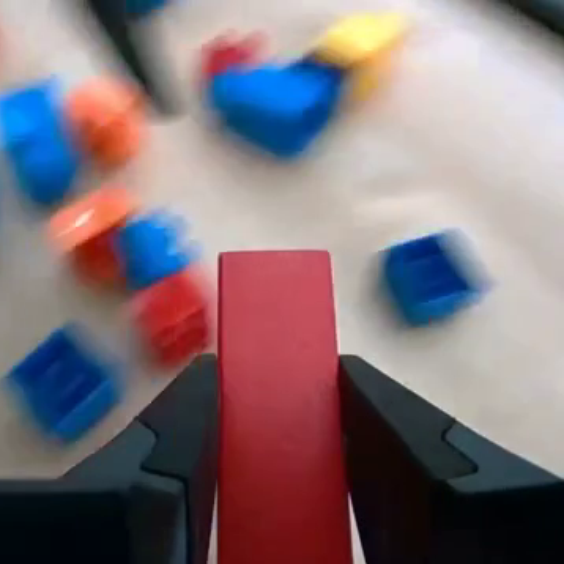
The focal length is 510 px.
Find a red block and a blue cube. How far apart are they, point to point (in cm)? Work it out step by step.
Red block: pixel (284, 511), depth ≈ 8.8 cm
Blue cube: pixel (63, 383), depth ≈ 19.4 cm
Gap in the image plane ≈ 7.3 cm
Depth gap = 19.4 − 8.8 = 10.6 cm
Total distance = √(gap in the image plane² + depth gap²) = √(7.3² + 10.6²) = 12.9 cm
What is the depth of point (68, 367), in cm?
19.7
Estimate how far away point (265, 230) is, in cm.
25.9
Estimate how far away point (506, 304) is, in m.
0.236
